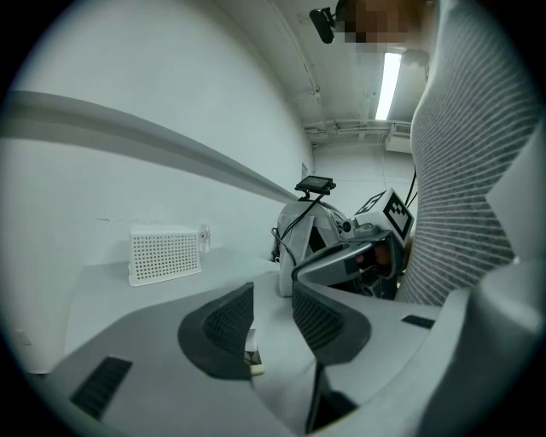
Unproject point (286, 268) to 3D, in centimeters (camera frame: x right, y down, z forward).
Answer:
(4.5, 18.2, 44.7)

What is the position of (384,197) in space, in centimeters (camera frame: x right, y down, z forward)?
(15.7, -3.0, 14.9)

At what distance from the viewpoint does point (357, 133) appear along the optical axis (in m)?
2.420

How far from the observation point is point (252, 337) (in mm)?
252

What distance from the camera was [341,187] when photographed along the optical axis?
2.941 meters

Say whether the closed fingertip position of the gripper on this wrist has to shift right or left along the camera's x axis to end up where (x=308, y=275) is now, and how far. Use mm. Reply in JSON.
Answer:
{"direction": "right", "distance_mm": 33}

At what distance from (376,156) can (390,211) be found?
12.068 ft

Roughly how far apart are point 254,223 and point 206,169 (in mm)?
808

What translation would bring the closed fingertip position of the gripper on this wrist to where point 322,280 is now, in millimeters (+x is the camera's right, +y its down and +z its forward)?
(50, 21, 29)

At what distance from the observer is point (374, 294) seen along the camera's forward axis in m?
0.139

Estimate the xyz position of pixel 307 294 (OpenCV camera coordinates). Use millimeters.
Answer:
(26, 59, 89)

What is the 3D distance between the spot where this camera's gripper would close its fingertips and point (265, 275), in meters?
0.587

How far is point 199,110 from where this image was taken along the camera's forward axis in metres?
0.625

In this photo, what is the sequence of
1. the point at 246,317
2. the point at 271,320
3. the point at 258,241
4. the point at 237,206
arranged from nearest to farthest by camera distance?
the point at 246,317 → the point at 271,320 → the point at 237,206 → the point at 258,241

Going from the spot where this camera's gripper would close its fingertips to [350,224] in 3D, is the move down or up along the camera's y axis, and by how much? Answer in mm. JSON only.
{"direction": "up", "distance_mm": 44}

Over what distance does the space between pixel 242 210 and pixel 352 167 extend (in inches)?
117.66

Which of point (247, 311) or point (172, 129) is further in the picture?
point (172, 129)

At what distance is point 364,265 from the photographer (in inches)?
5.69

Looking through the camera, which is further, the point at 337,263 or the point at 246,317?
the point at 337,263

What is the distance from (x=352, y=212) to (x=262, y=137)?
8.484ft

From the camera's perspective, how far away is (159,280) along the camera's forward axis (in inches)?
15.98

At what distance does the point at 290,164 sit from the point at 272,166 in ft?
1.984

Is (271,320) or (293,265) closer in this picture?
(271,320)

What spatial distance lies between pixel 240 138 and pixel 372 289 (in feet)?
4.077

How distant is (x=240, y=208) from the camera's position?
1286 mm

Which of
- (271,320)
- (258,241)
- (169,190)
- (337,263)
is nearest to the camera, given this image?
(337,263)

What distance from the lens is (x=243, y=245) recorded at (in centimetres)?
136.9
